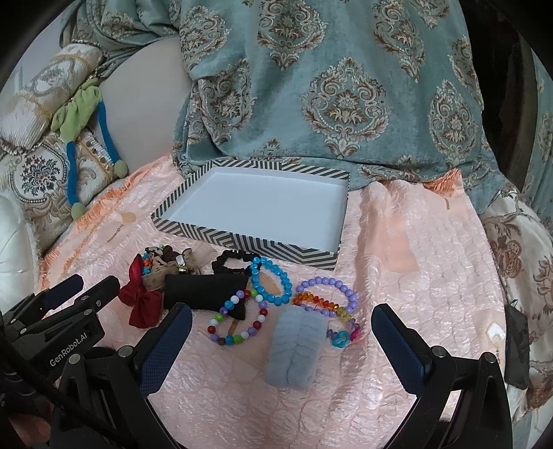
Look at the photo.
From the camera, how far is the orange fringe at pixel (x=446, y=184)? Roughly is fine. approximately 38 centimeters
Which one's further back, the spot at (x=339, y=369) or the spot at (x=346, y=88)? the spot at (x=346, y=88)
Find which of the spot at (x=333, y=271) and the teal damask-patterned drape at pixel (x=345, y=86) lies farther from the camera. the teal damask-patterned drape at pixel (x=345, y=86)
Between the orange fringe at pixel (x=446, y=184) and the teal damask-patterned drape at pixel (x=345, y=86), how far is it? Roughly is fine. approximately 33 centimeters
